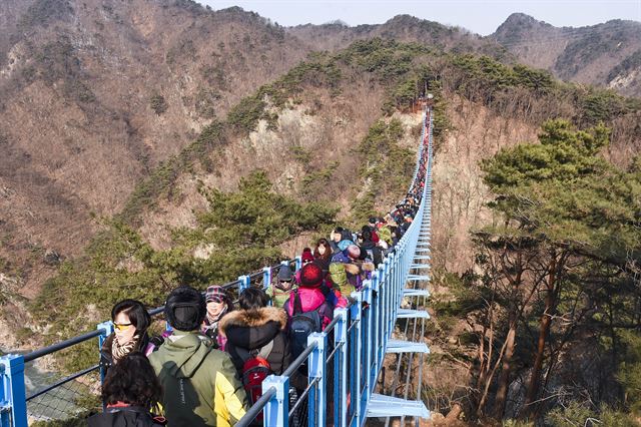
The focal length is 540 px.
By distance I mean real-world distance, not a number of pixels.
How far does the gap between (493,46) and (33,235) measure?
180 feet

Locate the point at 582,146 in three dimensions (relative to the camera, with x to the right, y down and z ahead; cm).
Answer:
(734, -187, 1505)

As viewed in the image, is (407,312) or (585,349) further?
(585,349)

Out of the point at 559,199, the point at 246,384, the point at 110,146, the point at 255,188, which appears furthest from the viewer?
the point at 110,146

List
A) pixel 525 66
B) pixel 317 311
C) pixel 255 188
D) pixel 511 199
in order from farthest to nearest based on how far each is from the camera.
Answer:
pixel 525 66
pixel 255 188
pixel 511 199
pixel 317 311

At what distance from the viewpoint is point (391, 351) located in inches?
249

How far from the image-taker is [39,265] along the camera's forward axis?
4281 centimetres

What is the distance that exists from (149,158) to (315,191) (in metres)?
38.0

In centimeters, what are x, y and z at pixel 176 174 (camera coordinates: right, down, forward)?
(-1081, -290, 4038)

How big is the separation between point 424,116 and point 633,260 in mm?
28577

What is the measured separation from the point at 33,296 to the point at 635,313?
120 feet

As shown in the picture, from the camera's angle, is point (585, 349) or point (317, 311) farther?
point (585, 349)

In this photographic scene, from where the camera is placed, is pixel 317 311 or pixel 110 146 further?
pixel 110 146

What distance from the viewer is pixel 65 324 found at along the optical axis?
1430 centimetres

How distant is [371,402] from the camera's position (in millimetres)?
4180

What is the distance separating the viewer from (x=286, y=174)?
1553 inches

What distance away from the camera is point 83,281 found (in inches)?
541

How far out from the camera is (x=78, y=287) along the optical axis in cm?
1331

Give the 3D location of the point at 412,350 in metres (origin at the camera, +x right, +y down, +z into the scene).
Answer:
(1.11, 1.66, 6.52)

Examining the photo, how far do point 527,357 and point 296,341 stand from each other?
12535 mm

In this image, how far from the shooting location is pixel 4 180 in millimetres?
56219

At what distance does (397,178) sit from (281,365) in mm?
29503

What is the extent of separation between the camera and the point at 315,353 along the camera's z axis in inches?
86.9
